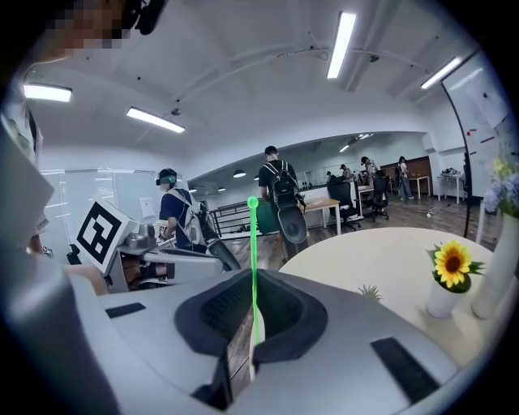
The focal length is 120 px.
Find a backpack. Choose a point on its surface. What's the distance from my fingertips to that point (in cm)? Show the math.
Where the fingertips would meet: pixel (250, 266), depth: about 10.7 cm
Backpack: pixel (285, 194), depth: about 142.8 cm
Ahead = object depth - fingertip depth = 142.8 - 10.7 = 132.1 cm
Right of the fingertips: about 33.7 cm
Down from the fingertips: about -22.9 cm
Straight-line distance = sqrt(ahead^2 + right^2 + down^2) = sqrt(132.1^2 + 33.7^2 + (-22.9)^2) = 138.2 cm
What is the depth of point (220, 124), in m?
2.837
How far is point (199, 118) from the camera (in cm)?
263.2
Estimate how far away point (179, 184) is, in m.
3.243
